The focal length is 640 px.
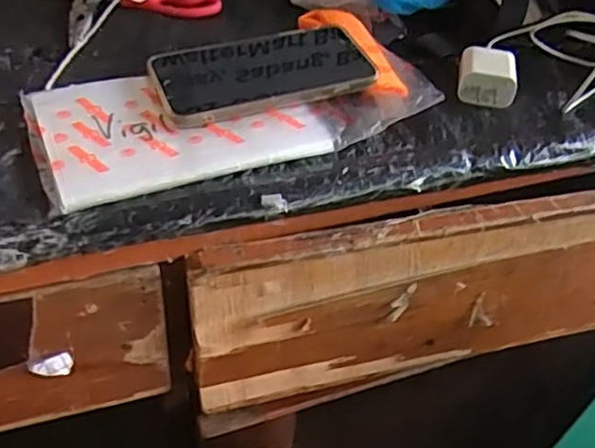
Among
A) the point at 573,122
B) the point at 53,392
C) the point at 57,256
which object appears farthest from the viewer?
the point at 573,122

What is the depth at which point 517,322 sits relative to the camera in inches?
19.92

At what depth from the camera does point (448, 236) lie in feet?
1.422

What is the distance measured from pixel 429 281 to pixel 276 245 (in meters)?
0.117

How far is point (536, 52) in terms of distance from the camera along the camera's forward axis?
1.880 feet

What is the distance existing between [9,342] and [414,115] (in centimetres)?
30.4

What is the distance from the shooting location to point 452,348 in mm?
502

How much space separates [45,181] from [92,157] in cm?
3.1

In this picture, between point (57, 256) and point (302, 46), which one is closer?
point (57, 256)

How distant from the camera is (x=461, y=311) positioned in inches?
18.92

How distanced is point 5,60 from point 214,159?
0.616 ft

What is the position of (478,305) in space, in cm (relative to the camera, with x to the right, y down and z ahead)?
(13.8, 6.2, 48.2)

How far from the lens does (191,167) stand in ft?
1.320

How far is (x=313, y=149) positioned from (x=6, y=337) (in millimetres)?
221

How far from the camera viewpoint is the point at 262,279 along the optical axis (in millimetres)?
409

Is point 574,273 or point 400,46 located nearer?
point 574,273

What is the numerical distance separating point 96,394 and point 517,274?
0.310m

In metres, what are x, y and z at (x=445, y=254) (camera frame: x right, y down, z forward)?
(0.103, 0.021, 0.440)

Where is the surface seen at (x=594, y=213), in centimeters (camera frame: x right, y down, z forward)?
(21.9, -0.8, 46.1)

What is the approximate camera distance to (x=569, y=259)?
480mm

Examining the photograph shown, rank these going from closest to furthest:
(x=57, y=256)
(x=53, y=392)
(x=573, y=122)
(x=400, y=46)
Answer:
1. (x=57, y=256)
2. (x=53, y=392)
3. (x=573, y=122)
4. (x=400, y=46)

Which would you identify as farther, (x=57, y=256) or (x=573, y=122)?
(x=573, y=122)

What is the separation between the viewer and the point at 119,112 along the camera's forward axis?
434mm
